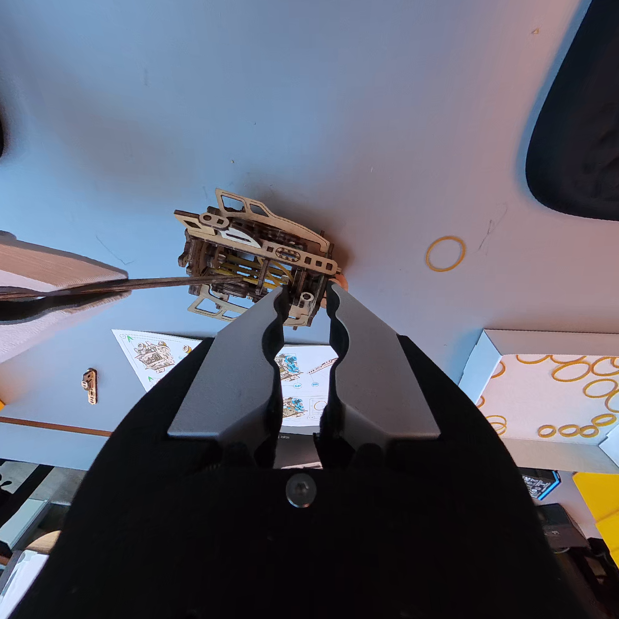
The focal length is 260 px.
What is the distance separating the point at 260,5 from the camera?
0.435 feet

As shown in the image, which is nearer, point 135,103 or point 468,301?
point 135,103

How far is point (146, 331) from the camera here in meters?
0.278

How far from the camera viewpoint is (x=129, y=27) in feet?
0.468

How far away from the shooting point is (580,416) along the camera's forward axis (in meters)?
0.280

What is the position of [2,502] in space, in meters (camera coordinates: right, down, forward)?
(-2.186, 1.375, 1.847)

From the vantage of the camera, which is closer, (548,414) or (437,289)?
(437,289)

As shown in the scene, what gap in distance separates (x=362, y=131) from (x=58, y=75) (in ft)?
0.616

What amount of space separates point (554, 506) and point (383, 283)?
0.486 metres

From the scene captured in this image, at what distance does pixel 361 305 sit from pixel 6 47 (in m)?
0.254

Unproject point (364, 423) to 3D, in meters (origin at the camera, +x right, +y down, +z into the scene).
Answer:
(0.014, 0.029, 0.066)

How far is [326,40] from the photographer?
0.451 ft

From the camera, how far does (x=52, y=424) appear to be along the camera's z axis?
0.426 m

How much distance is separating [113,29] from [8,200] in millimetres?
162

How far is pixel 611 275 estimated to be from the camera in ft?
0.630

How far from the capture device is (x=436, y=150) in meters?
0.160

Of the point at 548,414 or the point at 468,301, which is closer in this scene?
the point at 468,301
